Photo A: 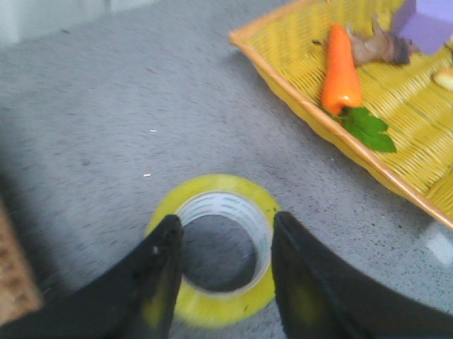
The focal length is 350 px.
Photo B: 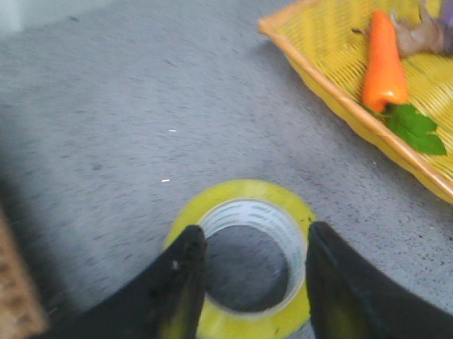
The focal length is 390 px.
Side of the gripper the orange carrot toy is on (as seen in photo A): right
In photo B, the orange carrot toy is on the right.
